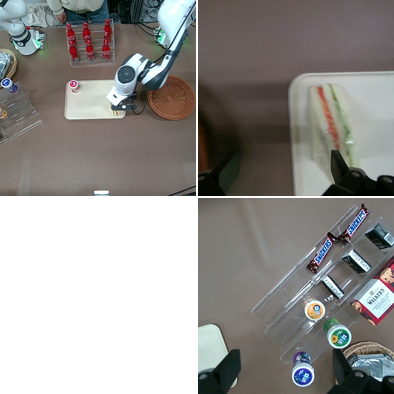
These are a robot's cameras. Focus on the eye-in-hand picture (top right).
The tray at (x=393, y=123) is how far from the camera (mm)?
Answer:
The camera is 270mm from the tray at (x=393, y=123).
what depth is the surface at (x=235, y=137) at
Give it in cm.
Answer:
Somewhere near 30.6cm.
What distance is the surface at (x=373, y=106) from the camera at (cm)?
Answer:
26.6cm.
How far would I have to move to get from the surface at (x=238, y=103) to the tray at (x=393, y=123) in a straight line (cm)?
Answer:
Just about 28.0cm.
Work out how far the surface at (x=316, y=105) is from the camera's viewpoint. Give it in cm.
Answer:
Approximately 25.3cm.
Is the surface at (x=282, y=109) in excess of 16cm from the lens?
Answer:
Yes
